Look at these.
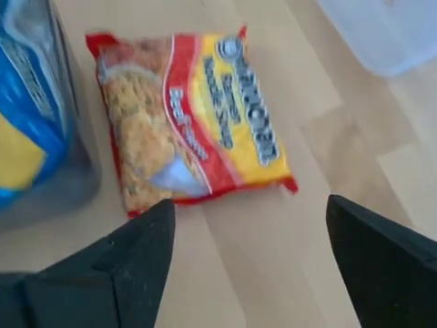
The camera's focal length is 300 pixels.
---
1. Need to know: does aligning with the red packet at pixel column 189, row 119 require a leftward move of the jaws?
Yes
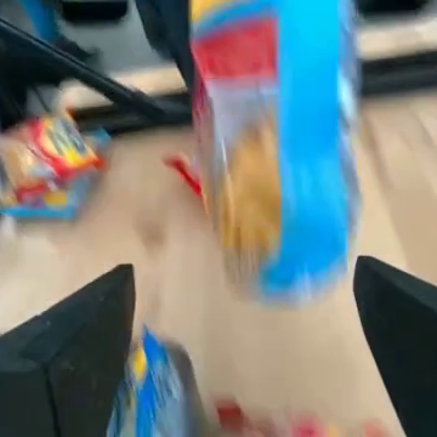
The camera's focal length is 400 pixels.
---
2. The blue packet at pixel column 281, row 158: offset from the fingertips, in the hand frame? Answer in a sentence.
You'd move 0.8cm right, 3.7cm up and 0.8cm back.
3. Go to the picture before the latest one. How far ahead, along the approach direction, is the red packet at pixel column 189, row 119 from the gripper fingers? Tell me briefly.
Roughly 9.2cm ahead of the tips.
